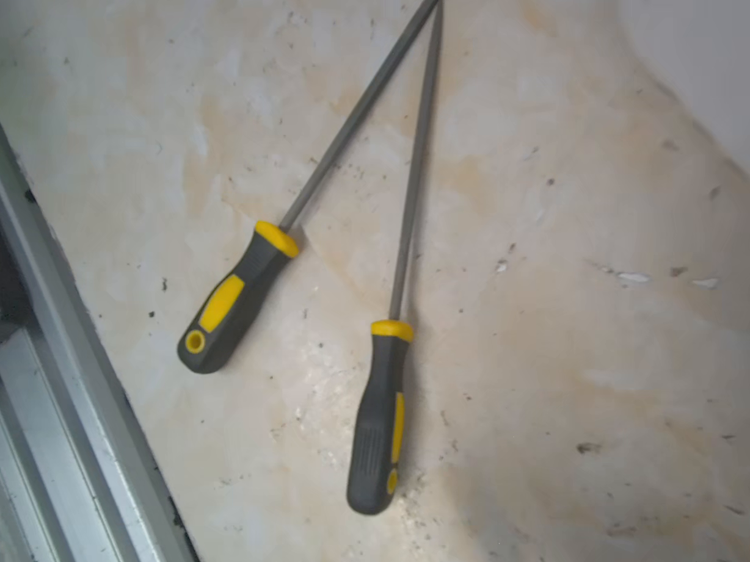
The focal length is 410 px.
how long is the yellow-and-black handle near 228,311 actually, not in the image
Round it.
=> Probably 6 cm.
